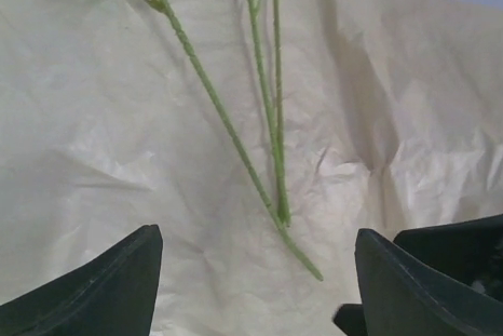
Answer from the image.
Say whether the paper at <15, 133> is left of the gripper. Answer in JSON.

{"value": true}

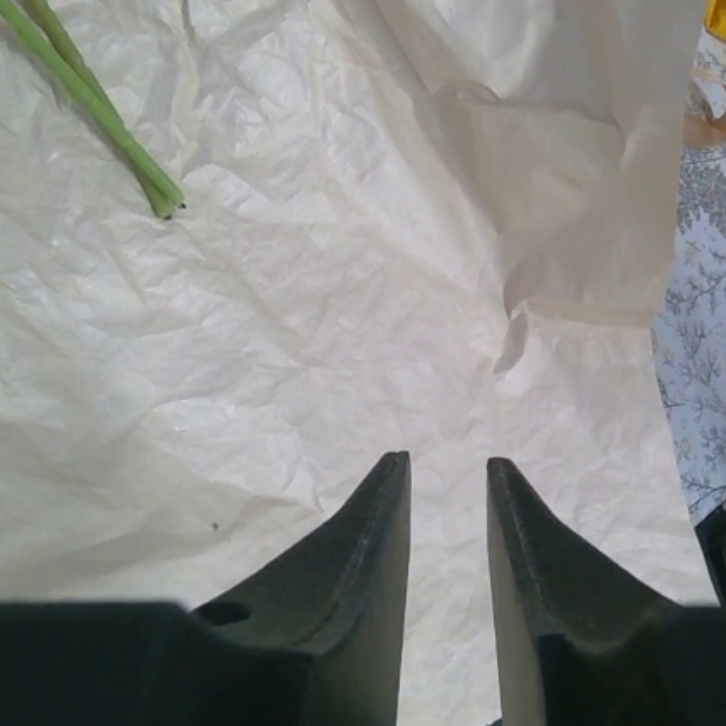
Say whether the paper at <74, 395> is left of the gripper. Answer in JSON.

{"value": true}

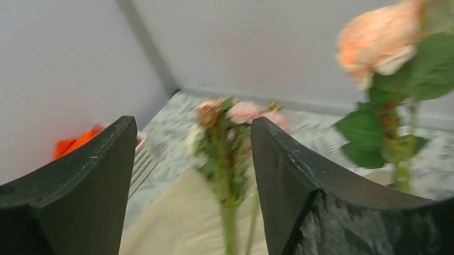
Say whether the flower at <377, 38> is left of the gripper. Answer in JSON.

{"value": false}

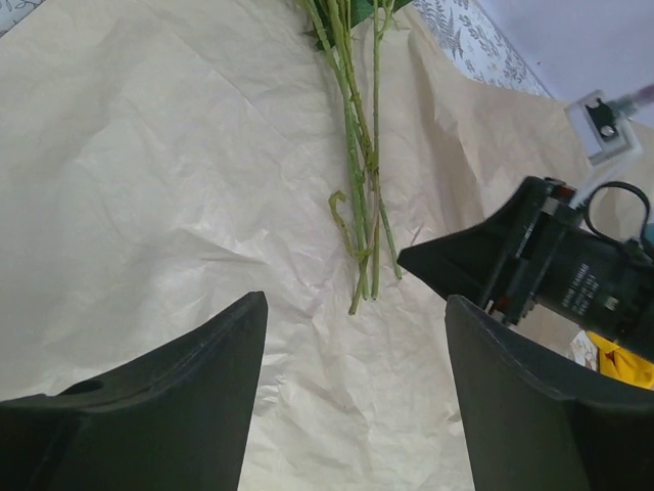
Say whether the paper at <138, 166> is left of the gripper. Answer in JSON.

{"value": true}

